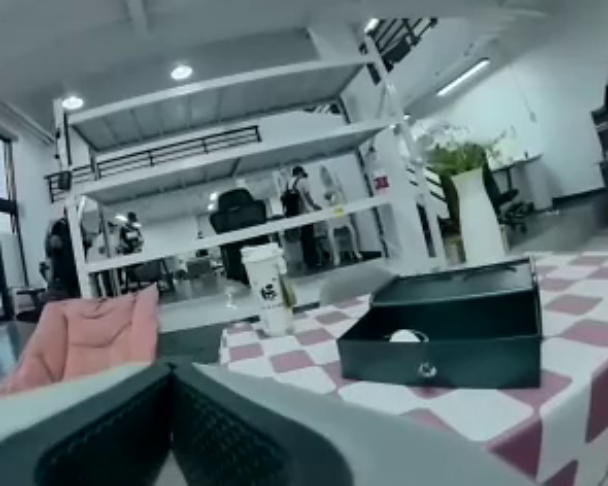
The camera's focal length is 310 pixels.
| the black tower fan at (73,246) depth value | No black tower fan in this image. |
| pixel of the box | (442,332) |
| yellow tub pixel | No yellow tub in view. |
